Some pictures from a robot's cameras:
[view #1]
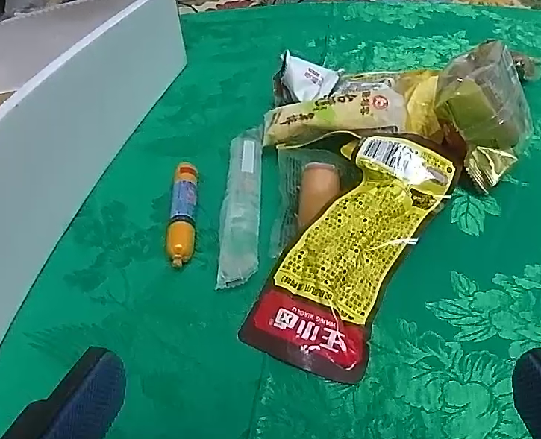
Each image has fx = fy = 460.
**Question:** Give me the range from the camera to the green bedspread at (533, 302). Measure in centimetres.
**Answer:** Approximately 21.0cm

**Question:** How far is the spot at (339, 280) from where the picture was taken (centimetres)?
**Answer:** Approximately 22.3cm

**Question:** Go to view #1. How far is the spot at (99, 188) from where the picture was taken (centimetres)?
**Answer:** Approximately 33.7cm

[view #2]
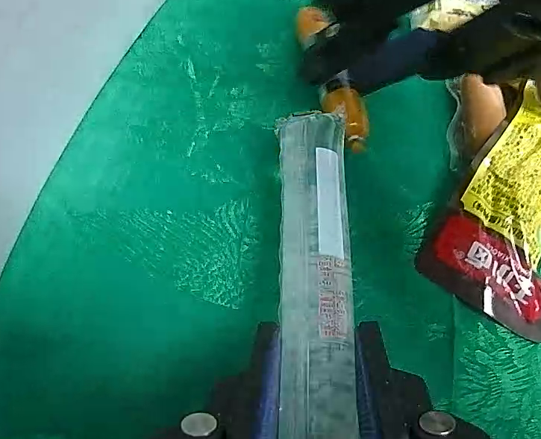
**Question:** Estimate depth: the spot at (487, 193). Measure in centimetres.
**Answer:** Approximately 18.0cm

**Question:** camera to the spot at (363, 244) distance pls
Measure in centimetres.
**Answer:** Approximately 17.2cm

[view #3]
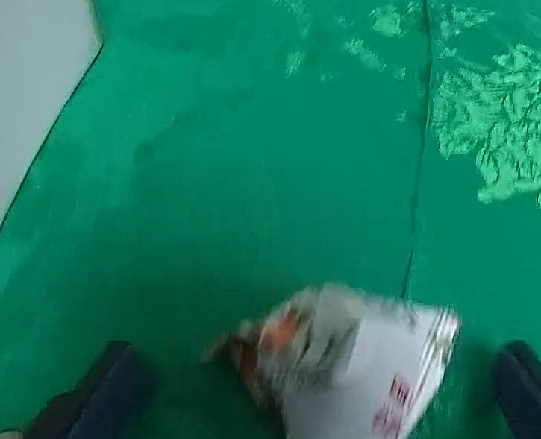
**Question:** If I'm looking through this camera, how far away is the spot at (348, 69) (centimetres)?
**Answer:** Approximately 17.4cm

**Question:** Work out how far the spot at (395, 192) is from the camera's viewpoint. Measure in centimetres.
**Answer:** Approximately 14.1cm

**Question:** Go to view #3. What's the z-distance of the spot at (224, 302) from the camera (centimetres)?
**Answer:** Approximately 12.3cm

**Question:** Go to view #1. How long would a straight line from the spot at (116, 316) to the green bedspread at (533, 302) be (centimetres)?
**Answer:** Approximately 22.6cm

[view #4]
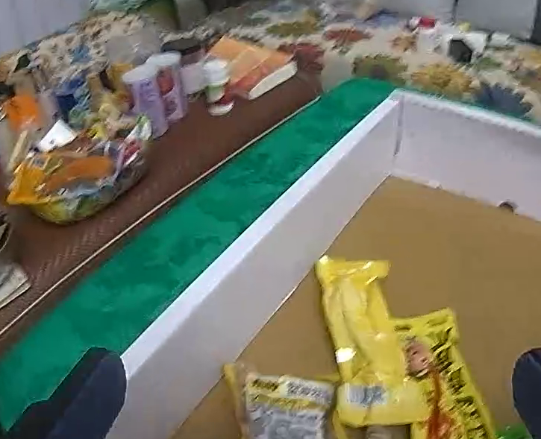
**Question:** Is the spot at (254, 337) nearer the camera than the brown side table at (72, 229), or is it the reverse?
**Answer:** The spot at (254, 337)

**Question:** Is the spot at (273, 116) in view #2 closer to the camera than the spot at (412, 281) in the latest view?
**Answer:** Yes

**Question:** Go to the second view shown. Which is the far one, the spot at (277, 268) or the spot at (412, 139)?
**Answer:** The spot at (412, 139)

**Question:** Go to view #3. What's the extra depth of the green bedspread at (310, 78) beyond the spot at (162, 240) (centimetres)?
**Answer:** Approximately 3.7cm

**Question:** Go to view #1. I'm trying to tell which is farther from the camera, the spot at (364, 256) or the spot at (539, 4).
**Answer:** The spot at (539, 4)

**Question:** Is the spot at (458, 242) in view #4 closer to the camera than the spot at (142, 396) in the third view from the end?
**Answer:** No

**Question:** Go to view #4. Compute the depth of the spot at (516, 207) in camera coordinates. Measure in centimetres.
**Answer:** Approximately 45.3cm

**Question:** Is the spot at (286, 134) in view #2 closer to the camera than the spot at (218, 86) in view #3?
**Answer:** Yes

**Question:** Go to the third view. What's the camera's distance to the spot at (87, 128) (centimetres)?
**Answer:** Approximately 16.2cm

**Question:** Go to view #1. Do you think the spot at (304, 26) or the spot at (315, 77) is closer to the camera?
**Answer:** The spot at (315, 77)

